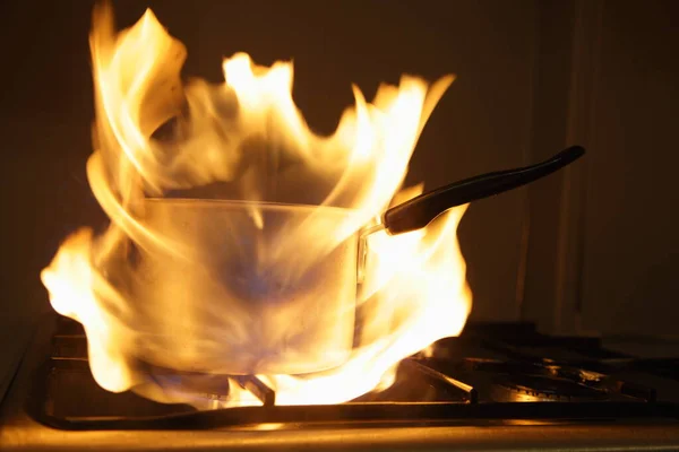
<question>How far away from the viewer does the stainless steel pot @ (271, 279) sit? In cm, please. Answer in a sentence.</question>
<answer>The camera is separated from the stainless steel pot @ (271, 279) by 83.6 centimetres.</answer>
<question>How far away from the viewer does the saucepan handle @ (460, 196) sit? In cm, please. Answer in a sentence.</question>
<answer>The camera is separated from the saucepan handle @ (460, 196) by 86.0 centimetres.</answer>
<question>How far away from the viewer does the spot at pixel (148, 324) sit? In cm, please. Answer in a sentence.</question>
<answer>The camera is separated from the spot at pixel (148, 324) by 85.5 centimetres.</answer>
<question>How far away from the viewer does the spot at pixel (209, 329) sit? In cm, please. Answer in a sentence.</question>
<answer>The camera is separated from the spot at pixel (209, 329) by 83.7 centimetres.</answer>
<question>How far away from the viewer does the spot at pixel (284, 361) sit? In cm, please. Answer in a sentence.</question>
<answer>The camera is separated from the spot at pixel (284, 361) by 84.9 centimetres.</answer>
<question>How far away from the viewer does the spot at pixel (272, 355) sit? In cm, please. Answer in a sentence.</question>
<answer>The camera is separated from the spot at pixel (272, 355) by 84.2 centimetres.</answer>
